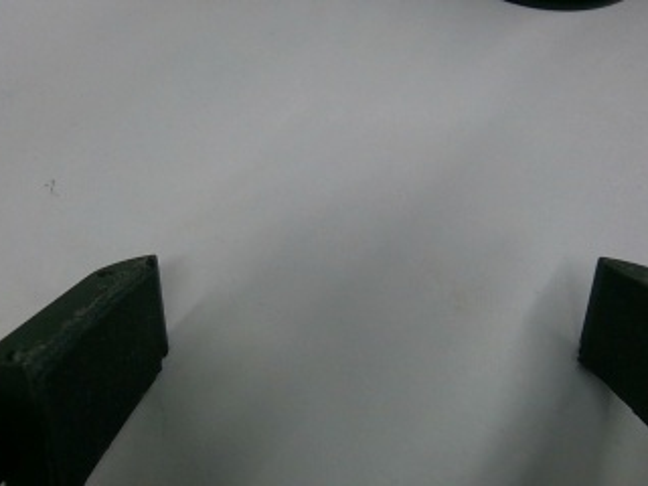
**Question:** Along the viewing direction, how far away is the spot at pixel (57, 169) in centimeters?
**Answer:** 12.5 cm

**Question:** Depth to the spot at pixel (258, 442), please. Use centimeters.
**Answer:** 9.3 cm

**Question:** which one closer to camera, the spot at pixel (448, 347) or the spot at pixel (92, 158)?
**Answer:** the spot at pixel (448, 347)

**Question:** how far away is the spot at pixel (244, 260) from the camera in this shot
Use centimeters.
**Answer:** 11.2 cm

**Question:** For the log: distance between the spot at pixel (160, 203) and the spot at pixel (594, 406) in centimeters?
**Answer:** 11.6 cm

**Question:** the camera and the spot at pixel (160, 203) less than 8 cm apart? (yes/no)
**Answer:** no

